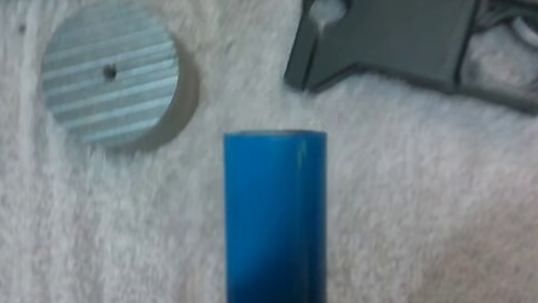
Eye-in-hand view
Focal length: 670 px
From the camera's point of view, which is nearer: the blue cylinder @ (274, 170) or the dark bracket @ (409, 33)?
The blue cylinder.
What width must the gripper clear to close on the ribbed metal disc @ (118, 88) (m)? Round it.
0.05 m.
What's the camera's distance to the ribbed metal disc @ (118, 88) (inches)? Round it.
9 in.
